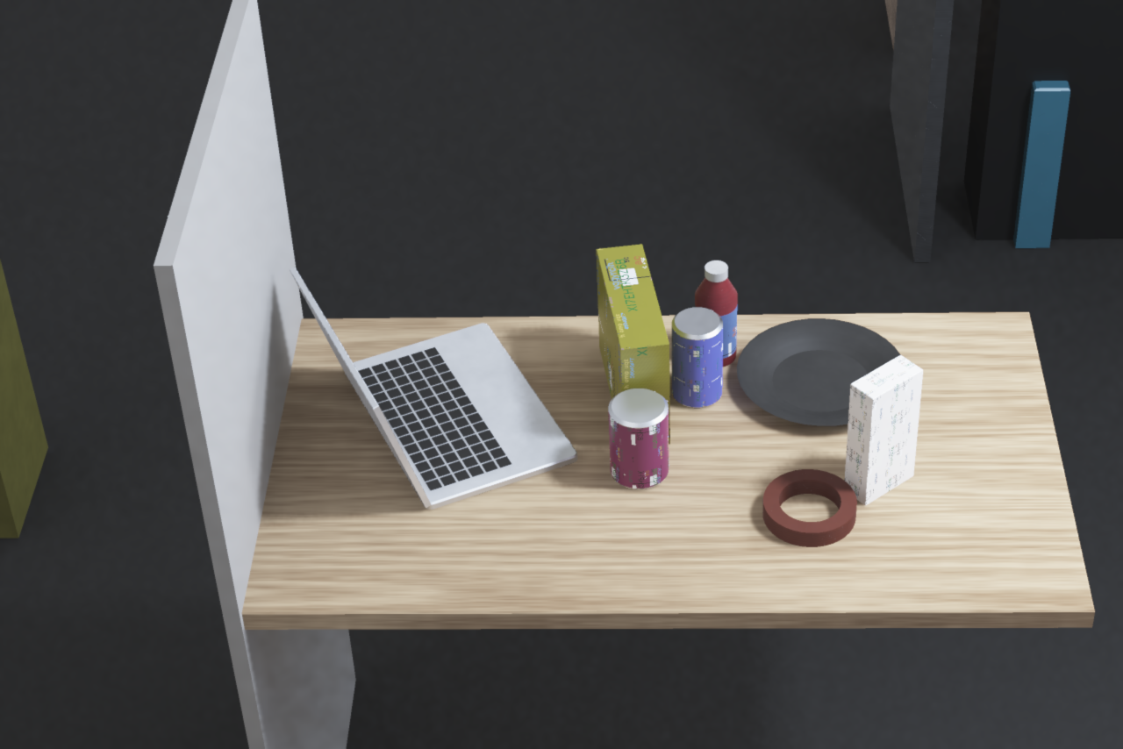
| depth to the box at x=631, y=324 | 2.67 metres |
| depth to the can at x=697, y=357 | 2.74 metres |
| depth to the spot at x=566, y=229 | 4.40 metres |
